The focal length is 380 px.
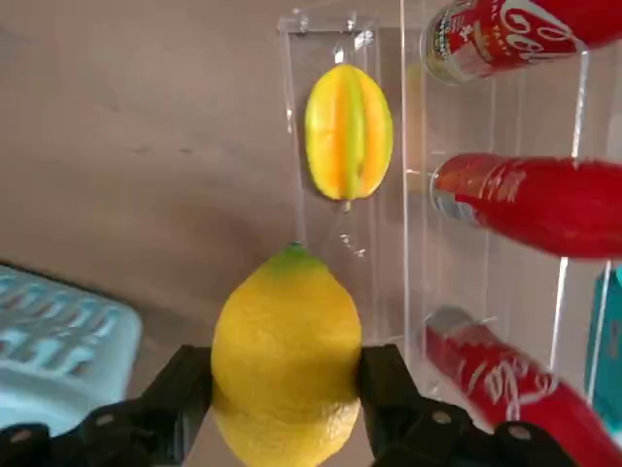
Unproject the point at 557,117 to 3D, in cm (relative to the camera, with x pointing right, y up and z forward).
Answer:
(25.0, 12.3, 38.2)

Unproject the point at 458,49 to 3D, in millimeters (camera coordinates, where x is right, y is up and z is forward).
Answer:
(86, 112, 222)

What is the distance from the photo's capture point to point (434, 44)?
24.2 cm

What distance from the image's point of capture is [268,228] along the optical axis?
0.346 meters

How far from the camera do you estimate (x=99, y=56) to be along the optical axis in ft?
0.938

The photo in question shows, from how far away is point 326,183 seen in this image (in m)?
0.303

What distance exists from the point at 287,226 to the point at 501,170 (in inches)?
7.47

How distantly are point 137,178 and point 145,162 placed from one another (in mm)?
15

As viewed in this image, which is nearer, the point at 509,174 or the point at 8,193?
the point at 509,174

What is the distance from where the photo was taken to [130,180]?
311mm

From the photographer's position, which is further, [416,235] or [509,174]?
[416,235]

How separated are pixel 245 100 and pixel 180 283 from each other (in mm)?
171

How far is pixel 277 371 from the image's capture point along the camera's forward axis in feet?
0.393

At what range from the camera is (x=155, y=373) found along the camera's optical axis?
355 mm

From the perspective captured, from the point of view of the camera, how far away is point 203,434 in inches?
15.05

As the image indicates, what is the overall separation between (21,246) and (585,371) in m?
0.436

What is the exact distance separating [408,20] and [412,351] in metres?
0.325

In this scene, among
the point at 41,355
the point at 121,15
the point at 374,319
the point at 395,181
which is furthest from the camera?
the point at 374,319

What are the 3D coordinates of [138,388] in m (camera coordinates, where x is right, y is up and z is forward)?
(-0.167, -0.144, 0.355)

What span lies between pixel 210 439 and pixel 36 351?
0.240 meters

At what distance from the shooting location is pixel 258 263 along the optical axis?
0.351 m

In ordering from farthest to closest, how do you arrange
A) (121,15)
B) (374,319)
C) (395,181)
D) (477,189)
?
1. (374,319)
2. (395,181)
3. (121,15)
4. (477,189)

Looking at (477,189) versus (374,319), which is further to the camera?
(374,319)
